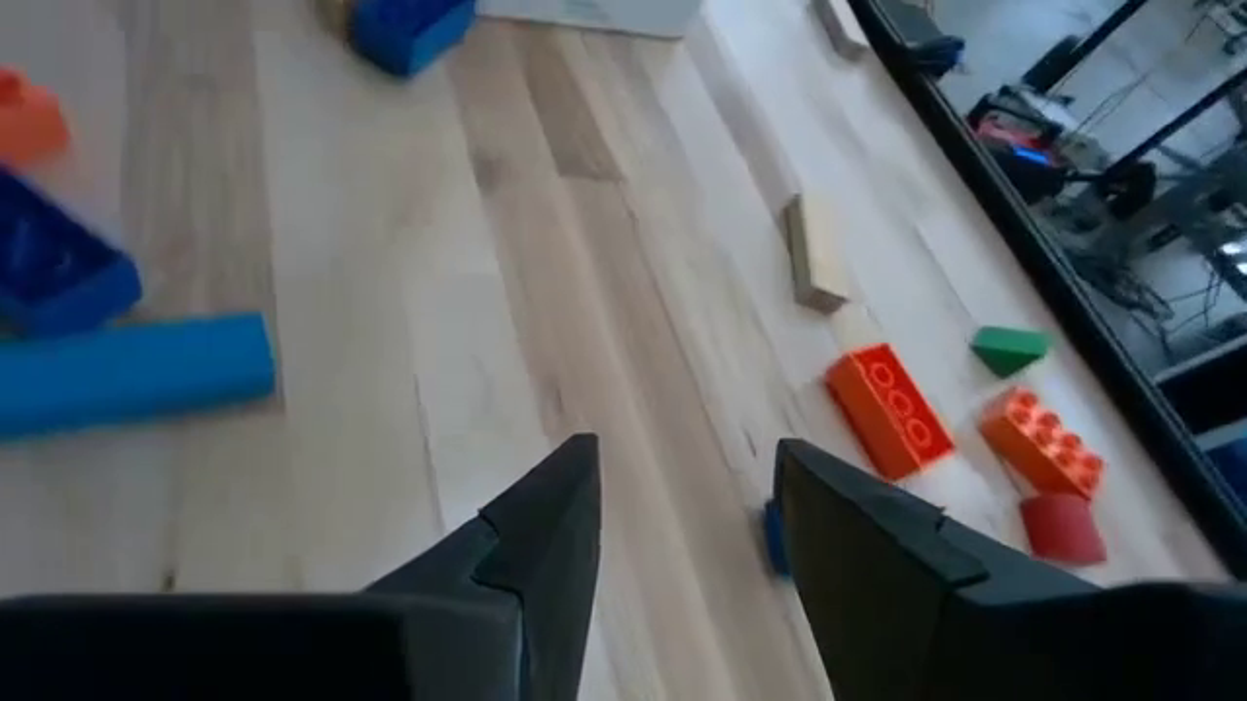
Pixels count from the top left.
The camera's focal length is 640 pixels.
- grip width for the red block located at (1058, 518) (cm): 3
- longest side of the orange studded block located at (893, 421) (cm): 6
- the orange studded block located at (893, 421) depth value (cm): 30
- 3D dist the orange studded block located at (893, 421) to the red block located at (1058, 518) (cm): 11
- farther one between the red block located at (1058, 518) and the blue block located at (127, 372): red block
